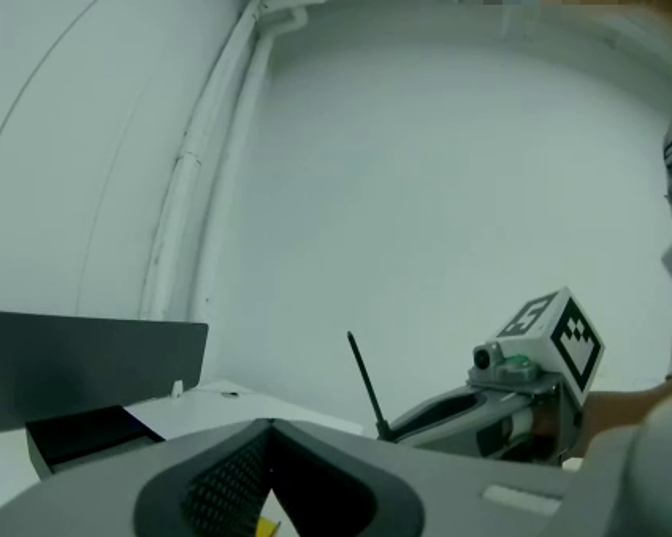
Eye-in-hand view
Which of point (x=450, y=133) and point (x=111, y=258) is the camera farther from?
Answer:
point (x=450, y=133)
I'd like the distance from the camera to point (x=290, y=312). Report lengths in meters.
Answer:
0.948
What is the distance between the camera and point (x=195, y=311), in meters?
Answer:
0.748
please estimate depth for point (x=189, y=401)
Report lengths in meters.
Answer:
0.586
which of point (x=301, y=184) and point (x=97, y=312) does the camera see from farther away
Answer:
point (x=301, y=184)
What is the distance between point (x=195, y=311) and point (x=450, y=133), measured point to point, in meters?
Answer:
1.363
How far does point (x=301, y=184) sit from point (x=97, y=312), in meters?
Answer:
0.947
